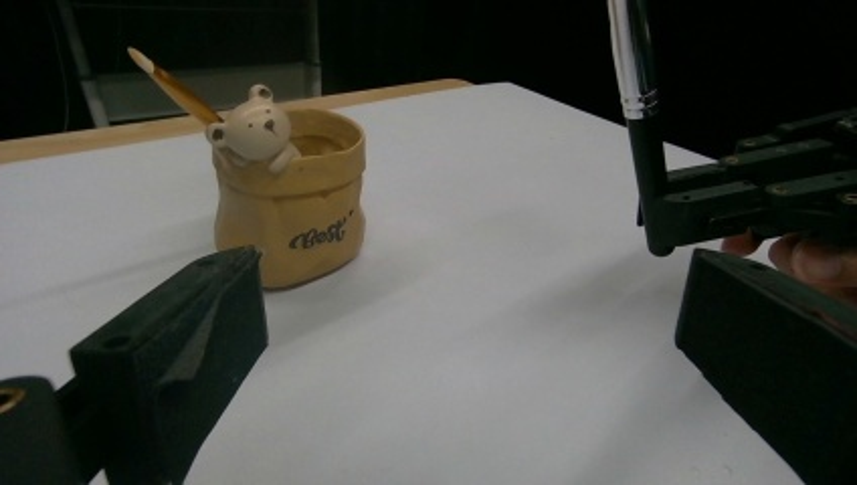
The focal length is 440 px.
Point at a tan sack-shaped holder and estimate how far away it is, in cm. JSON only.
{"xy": [290, 211], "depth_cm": 21.5}
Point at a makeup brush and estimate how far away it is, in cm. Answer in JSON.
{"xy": [170, 85], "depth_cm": 16.5}
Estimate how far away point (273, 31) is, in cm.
161.6
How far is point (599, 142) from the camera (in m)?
0.488
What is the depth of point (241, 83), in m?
1.640
